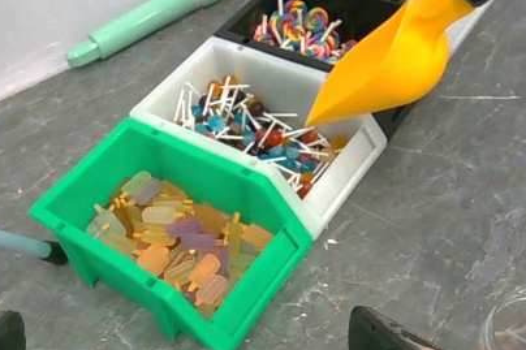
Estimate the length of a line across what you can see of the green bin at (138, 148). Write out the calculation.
Real size ~ 18.5 cm
Edges: (82, 160), (271, 299)
Size in pixels = sqrt((271 - 82)**2 + (299 - 160)**2) = 235 px
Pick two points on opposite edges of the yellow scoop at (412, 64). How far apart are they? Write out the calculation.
Real size ~ 4.7 cm
Edges: (379, 27), (432, 86)
Size in pixels = sqrt((432 - 379)**2 + (86 - 27)**2) = 79 px
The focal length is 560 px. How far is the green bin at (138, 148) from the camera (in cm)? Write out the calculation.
Depth = focal length * real size / size in pixels = 560 * 18.5 / 235 = 44.1 cm
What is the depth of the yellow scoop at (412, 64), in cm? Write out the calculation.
Depth = focal length * real size / size in pixels = 560 * 4.7 / 79 = 33.3 cm
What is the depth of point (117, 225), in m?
0.47
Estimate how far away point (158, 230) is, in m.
0.46
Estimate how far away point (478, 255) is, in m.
0.43
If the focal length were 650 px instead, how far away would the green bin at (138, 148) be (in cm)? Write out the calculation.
Depth = focal length * real size / size in pixels = 650 * 18.5 / 235 = 51.2 cm
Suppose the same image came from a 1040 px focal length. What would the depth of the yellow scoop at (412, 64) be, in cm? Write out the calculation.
Depth = focal length * real size / size in pixels = 1040 * 4.7 / 79 = 61.9 cm
